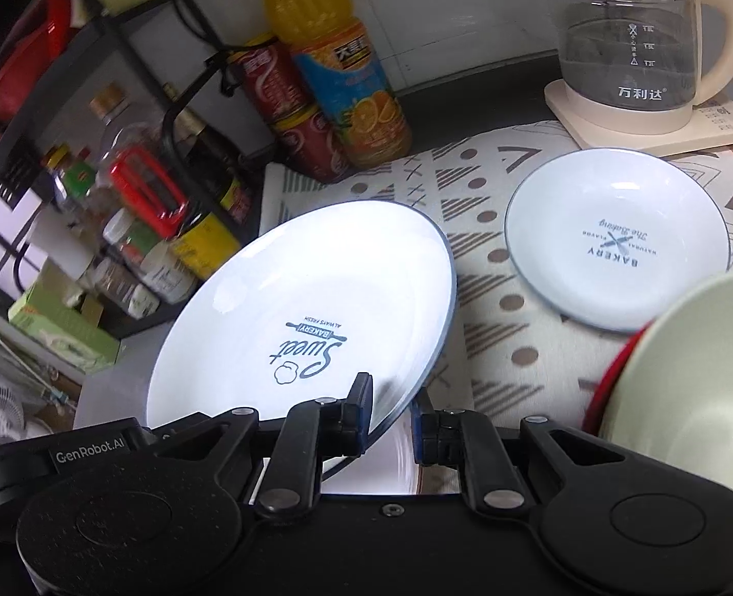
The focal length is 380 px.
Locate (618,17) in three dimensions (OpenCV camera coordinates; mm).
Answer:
(182, -209, 176)

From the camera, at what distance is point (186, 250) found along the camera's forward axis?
0.330 metres

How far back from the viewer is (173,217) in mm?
315

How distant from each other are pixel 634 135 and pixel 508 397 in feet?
0.832

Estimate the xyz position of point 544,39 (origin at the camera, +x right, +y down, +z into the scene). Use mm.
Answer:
(207, -310, 341)

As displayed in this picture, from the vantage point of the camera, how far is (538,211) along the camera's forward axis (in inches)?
10.24

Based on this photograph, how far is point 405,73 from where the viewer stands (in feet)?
1.292

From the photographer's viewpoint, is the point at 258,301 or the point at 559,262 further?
the point at 559,262

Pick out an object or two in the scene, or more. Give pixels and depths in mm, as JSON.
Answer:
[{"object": "patterned mat", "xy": [494, 287], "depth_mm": 264}]

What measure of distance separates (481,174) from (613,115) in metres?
0.139

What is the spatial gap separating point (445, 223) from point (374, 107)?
142 mm

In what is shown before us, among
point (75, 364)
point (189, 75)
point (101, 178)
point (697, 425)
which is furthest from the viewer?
point (75, 364)

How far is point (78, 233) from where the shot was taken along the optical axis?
381 millimetres

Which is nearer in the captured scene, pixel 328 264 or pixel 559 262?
pixel 328 264

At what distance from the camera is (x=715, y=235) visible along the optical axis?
0.176m

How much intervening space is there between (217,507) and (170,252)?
401mm

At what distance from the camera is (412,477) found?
18.8 cm

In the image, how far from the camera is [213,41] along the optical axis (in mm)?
327
